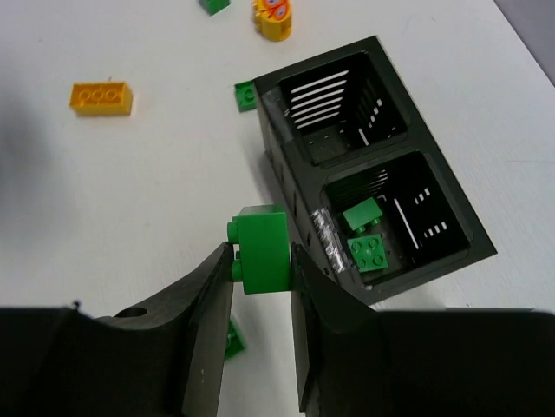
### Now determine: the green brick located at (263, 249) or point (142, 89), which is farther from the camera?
Point (142, 89)

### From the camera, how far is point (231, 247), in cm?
About 13.9 centimeters

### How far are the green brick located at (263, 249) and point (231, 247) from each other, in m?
About 0.014 meters

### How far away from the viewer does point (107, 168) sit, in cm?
About 39.3 centimeters

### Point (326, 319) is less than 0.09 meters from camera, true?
Yes

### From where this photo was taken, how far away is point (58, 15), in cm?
About 45.4 centimeters

